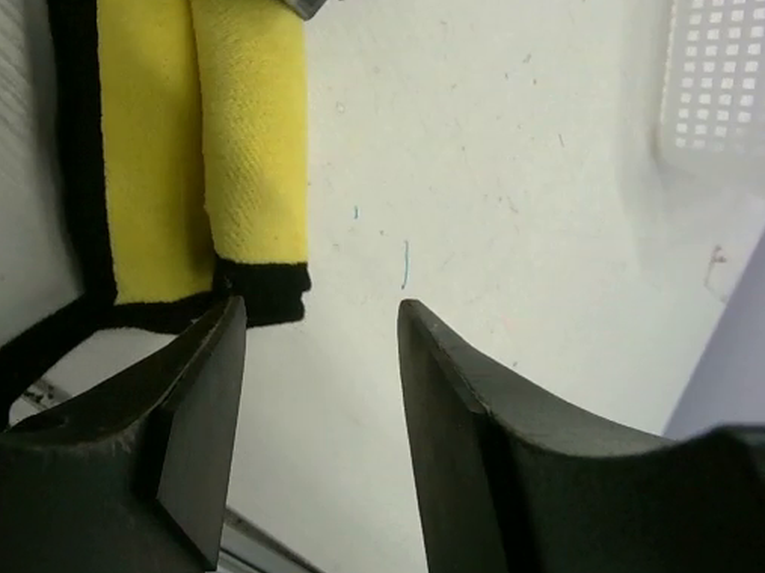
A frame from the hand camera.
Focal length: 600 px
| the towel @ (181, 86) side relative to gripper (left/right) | left |
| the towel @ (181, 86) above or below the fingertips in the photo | above |
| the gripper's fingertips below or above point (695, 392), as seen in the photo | above |
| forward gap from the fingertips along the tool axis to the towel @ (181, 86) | 72 mm |
